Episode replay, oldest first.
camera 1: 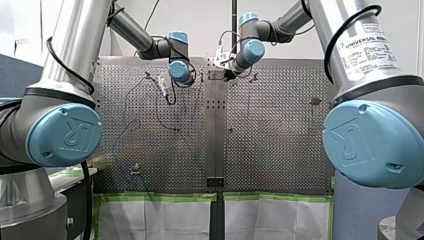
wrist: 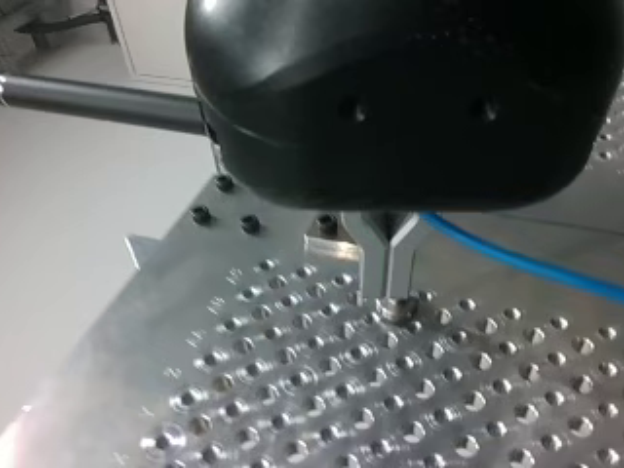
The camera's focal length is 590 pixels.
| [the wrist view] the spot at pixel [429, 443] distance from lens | 0.22 m |
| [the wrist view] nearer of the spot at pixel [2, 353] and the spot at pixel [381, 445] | The spot at pixel [381, 445] |
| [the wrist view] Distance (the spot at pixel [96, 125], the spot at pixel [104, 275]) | 0.64 m |
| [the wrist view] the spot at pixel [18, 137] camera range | 1.78 m |
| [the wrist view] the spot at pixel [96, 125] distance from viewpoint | 1.79 m |
